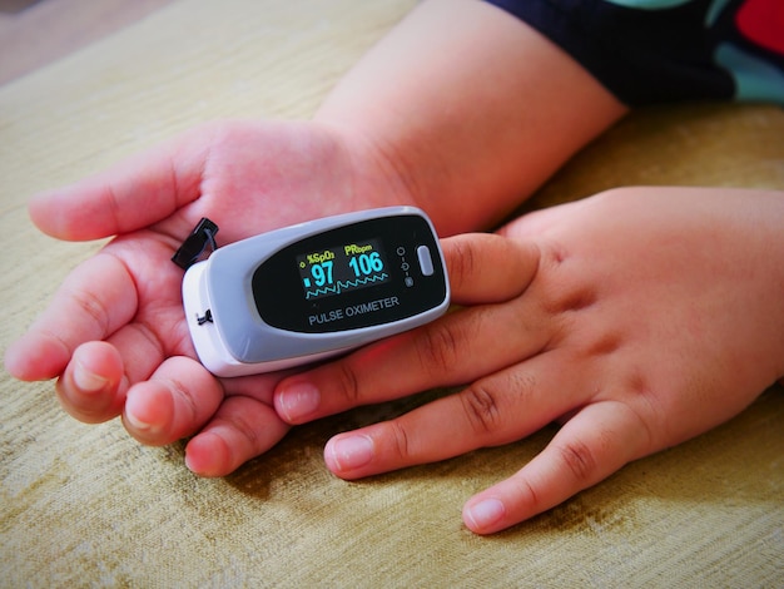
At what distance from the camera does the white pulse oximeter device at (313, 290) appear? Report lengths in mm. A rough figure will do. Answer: 240
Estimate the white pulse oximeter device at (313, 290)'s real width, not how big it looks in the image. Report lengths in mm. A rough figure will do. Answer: 30
